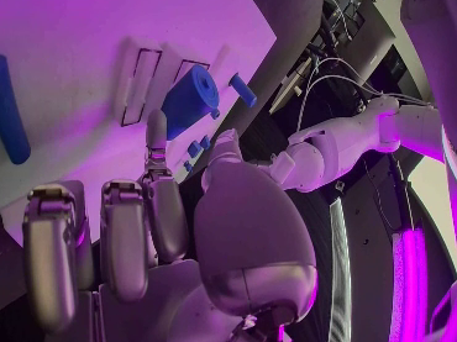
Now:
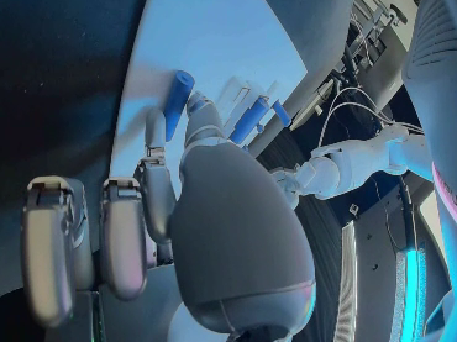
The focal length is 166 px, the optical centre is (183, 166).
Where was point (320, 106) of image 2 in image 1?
[299, 87]
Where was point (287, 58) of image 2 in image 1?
[236, 10]
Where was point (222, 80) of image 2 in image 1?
[105, 49]
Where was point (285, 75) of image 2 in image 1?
[242, 39]
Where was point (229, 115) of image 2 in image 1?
[139, 101]
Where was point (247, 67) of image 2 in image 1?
[152, 20]
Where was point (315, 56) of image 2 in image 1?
[284, 18]
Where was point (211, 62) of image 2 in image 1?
[61, 24]
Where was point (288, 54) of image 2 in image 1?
[237, 4]
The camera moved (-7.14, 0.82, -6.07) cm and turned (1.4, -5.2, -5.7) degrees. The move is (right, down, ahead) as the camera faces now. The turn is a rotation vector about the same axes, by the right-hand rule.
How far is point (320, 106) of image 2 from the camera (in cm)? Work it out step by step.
In image 1: (299, 87)
Lens distortion: too large to triangulate
Depth ≈ 149.6 cm
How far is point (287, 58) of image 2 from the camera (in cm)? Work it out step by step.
In image 1: (236, 10)
Lens distortion: too large to triangulate
Depth ≈ 19.1 cm
